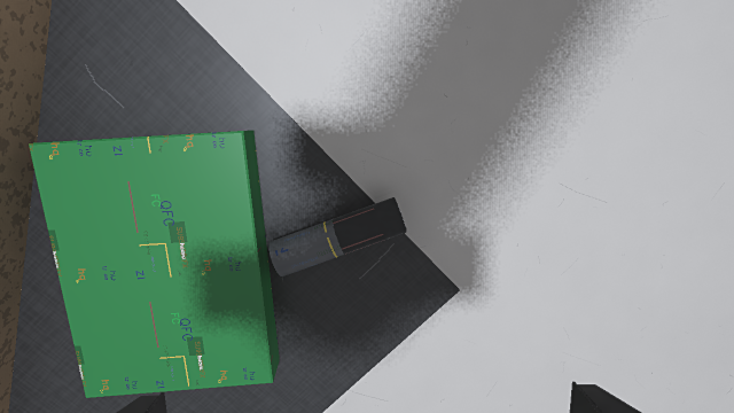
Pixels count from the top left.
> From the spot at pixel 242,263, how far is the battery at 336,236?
4.5 cm
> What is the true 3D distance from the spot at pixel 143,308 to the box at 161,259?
2.5 cm
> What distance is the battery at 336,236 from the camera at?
18.8 cm
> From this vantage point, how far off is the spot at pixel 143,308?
18.7 cm
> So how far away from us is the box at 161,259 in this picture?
18.3 cm
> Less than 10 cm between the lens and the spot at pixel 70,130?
No
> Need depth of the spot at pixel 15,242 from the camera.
19.2 cm
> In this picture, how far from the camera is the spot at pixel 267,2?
18.4 cm
